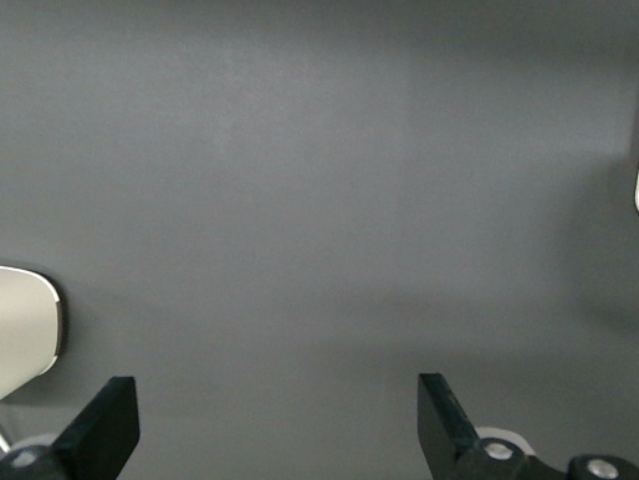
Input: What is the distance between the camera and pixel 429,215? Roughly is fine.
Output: About 57 centimeters
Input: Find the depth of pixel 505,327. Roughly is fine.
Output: About 59 centimeters
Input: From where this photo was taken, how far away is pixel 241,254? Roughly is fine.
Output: About 58 centimeters
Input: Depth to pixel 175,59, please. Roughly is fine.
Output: About 55 centimeters
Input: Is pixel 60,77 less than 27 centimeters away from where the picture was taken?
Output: No
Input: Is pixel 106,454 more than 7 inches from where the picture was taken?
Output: No
